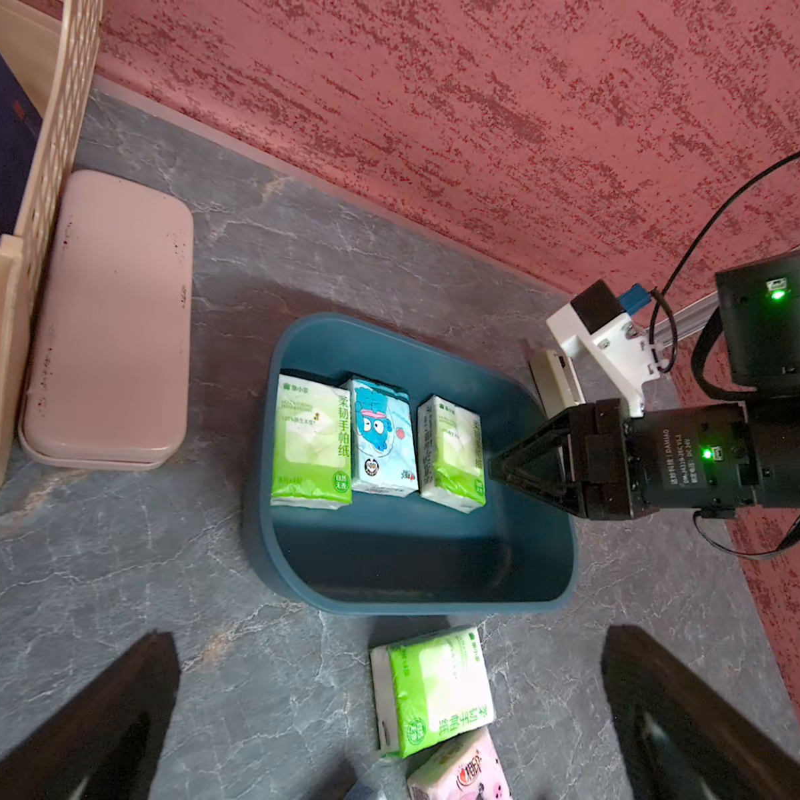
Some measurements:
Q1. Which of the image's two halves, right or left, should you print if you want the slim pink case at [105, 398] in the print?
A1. left

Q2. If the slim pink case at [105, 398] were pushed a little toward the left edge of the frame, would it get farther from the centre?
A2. yes

